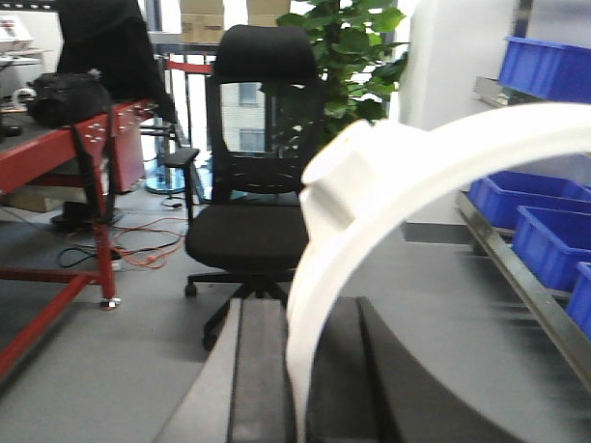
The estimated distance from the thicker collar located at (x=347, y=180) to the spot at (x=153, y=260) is 251.2cm.
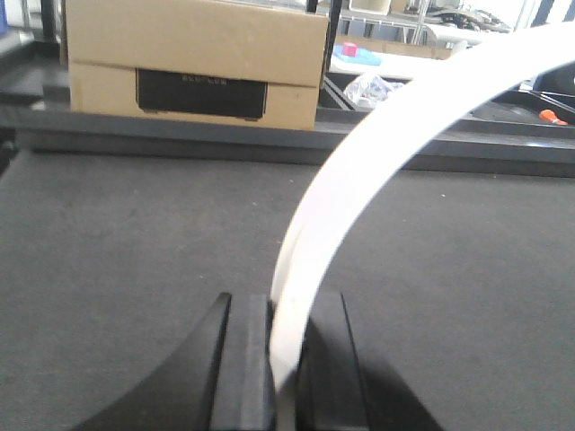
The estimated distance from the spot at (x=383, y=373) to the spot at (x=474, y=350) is 51.2cm.
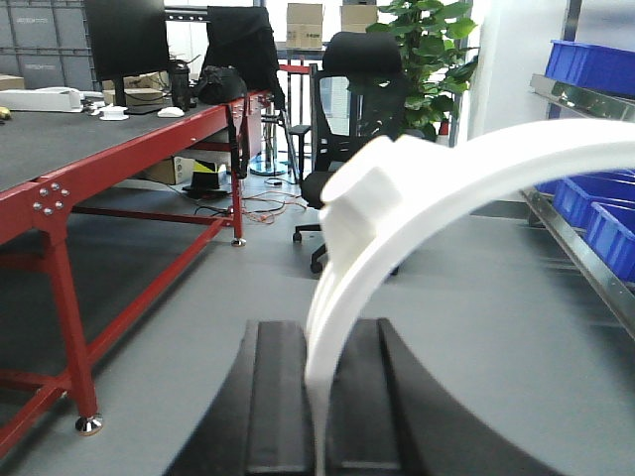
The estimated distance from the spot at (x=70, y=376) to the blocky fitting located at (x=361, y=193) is 163.1cm.
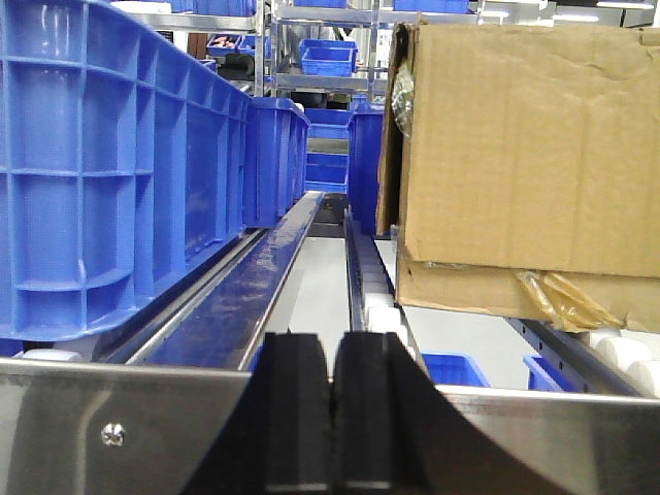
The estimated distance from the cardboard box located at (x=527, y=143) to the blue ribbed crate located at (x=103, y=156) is 24.9cm.
